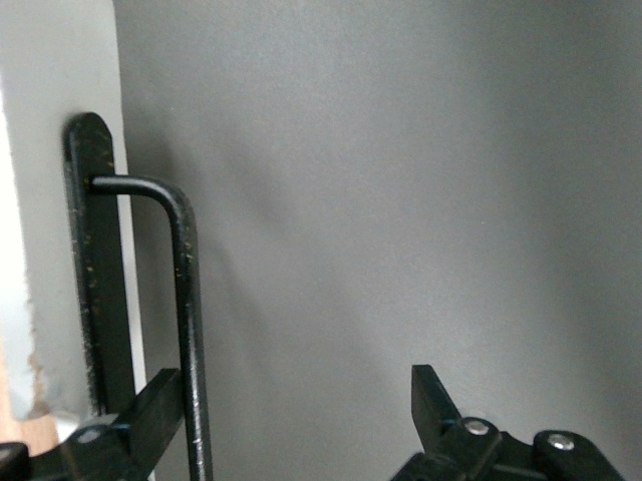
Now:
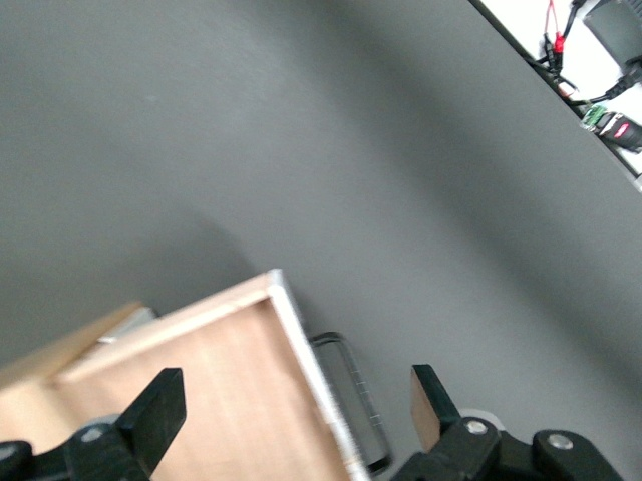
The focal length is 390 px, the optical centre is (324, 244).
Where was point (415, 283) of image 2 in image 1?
[397, 223]
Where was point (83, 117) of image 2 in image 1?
out of view
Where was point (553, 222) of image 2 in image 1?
out of view
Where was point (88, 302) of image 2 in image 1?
out of view
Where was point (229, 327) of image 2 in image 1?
out of view
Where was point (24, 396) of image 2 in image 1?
out of view
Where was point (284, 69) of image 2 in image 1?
out of view
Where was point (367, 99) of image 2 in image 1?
out of view
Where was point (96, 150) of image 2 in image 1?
out of view
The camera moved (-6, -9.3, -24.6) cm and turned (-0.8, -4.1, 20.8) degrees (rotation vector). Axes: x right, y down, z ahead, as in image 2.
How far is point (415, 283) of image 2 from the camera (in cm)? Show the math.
Same point in image 1: (397, 223)
Lens distortion: small
Without the rotation = (397, 223) rotated by (0.8, 4.1, -20.8) degrees = (412, 187)
Parallax in y = 187 − 283 = -96 px
Pixels from centre = 187 − 244 = -57 px
Depth = (focal length × move down − pixels from centre × move ahead) ÷ parallax = (390 × (-9.3) − (-57) × (-24.6)) ÷ (-96) = (-3627 − 1402.2) ÷ (-96) = -5029.2 ÷ (-96) = 52.4 cm
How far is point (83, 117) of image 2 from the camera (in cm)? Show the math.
Same point in image 1: out of view, so can't triangulate
Depth ≈ 47.1 cm
